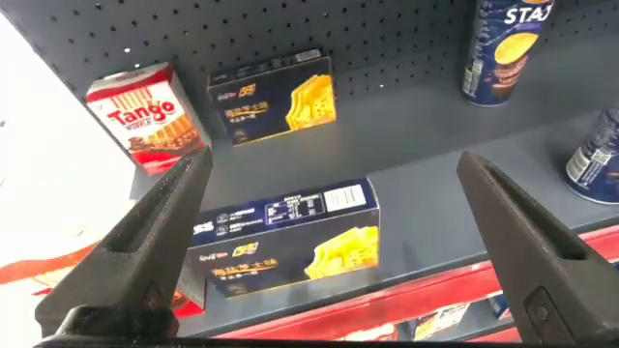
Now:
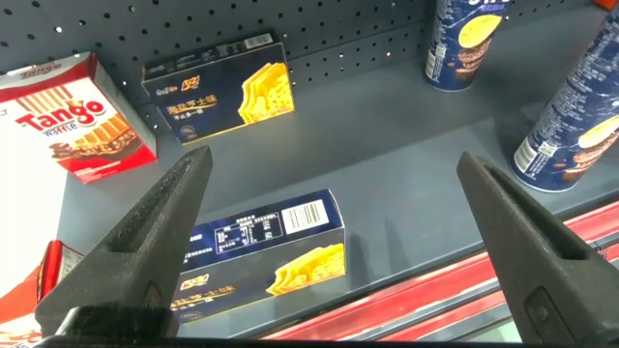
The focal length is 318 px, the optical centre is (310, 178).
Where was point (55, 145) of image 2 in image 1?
[132, 139]
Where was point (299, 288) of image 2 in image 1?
[334, 274]
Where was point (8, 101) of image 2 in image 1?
[104, 98]
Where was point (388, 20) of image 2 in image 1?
[427, 40]
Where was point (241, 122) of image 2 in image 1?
[287, 128]
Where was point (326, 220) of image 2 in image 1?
[363, 202]
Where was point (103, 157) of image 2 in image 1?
[167, 152]
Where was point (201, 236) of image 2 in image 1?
[253, 209]
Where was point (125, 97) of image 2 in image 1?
[190, 101]
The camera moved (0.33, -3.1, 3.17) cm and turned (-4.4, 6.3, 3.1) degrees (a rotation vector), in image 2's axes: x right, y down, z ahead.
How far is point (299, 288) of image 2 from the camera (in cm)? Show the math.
Same point in image 1: (334, 274)
Lens distortion: small
With the camera's turn undone = (334, 274) rotated by (4.4, -6.3, -3.1) degrees = (303, 247)
Disparity in y = 247 − 288 = -41 px
Pixels from centre = 247 − 178 = 69 px
Depth = (focal length × move down − pixels from centre × move ahead) ÷ disparity = (318 × (-3.1) − 69 × 3.17) ÷ (-41) = (-985.8 − 218.73) ÷ (-41) = -1204.53 ÷ (-41) = 29.4 cm
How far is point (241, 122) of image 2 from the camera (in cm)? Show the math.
Same point in image 1: (287, 128)
Lens distortion: small
With the camera's turn undone = (287, 128) rotated by (4.4, -6.3, -3.1) degrees = (247, 104)
Disparity in y = 104 − 122 = -18 px
Pixels from centre = 104 − 178 = -74 px
Depth = (focal length × move down − pixels from centre × move ahead) ÷ disparity = (318 × (-3.1) − (-74) × 3.17) ÷ (-18) = (-985.8 − (-234.58)) ÷ (-18) = -751.22 ÷ (-18) = 41.7 cm
